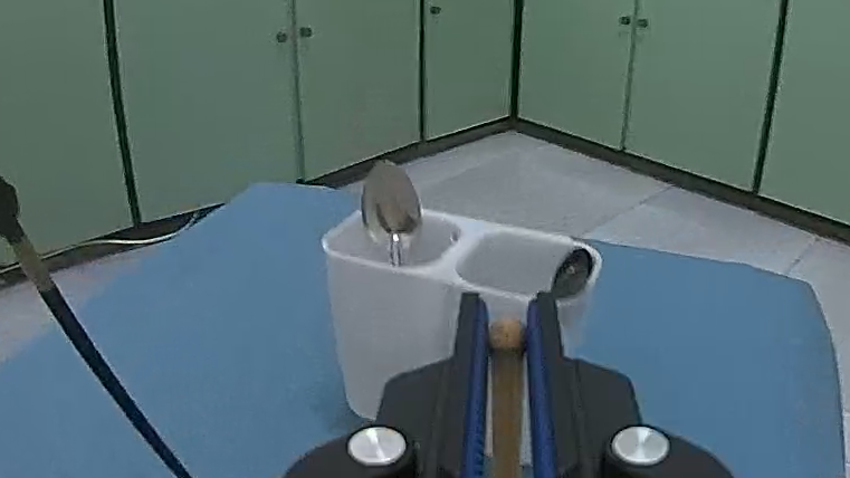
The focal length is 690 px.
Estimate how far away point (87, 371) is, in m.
0.408
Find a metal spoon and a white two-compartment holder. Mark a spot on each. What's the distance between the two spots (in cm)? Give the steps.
Metal spoon: pixel (387, 200), depth ~ 40.9 cm
White two-compartment holder: pixel (392, 312), depth ~ 36.7 cm
Gap in the image plane ~ 5.9 cm
Depth gap = 40.9 - 36.7 = 4.2 cm
Total distance = sqrt(gap in the image plane**2 + depth gap**2) = sqrt(5.9**2 + 4.2**2) = 7.2 cm
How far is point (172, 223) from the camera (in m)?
1.588
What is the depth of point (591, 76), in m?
2.175
